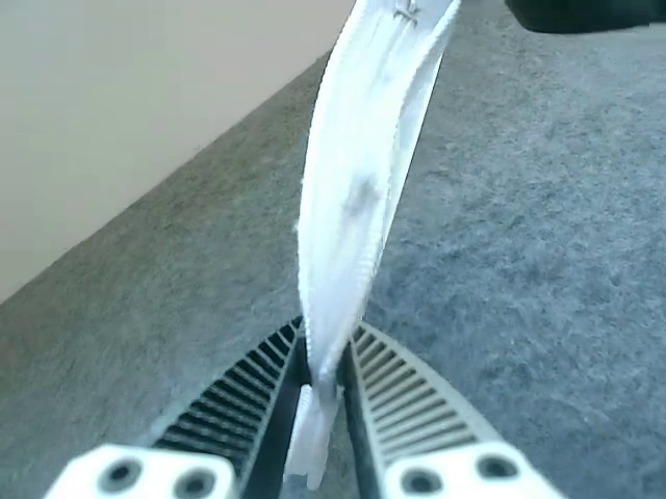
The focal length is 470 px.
1. How much distance separates the camera from the surface at (609, 182) (mm)? Answer in a sentence.
The depth is 287 mm.
2. How far from the camera would you say the surface at (511, 199) is (mm)? Tell me briefly.
Approximately 307 mm.
3. Give me the depth of the surface at (596, 254). (in mm) Tell me briefly.
Looks like 265 mm.
4. Tell me if the surface at (480, 233) is beyond 150 mm from the camera.
yes
5. Estimate how far from the lens the surface at (177, 220) is. (in mm) Tell me briefly.
About 446 mm from the camera.
6. Of the surface at (118, 236) and the surface at (402, 226), which is a longer way from the camera? Tell me briefly.
Farther: the surface at (118, 236)
